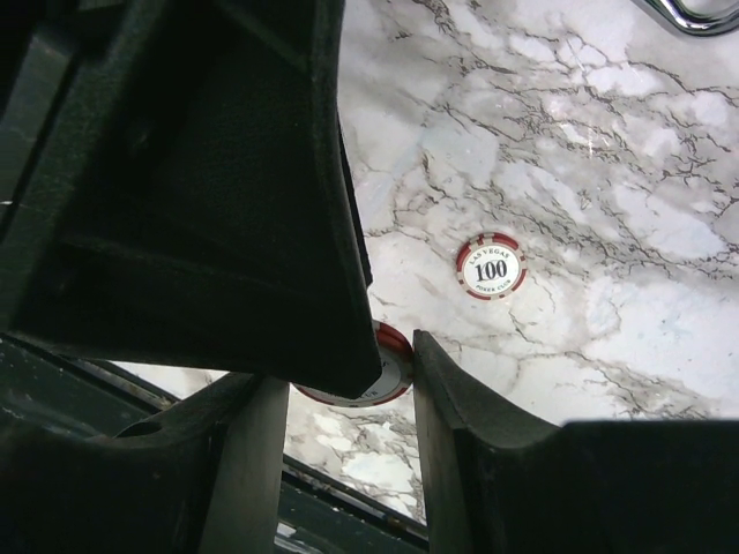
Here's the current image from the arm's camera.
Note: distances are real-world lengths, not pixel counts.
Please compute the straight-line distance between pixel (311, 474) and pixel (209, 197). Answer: Roughly 13.2 inches
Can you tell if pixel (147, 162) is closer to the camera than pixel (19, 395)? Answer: Yes
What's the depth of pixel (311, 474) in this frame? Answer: Roughly 14.3 inches
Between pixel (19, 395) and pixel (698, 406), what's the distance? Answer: Roughly 19.4 inches
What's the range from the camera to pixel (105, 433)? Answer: Roughly 14.0 inches
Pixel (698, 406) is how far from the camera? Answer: Roughly 12.0 inches
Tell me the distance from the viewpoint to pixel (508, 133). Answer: Roughly 9.4 inches
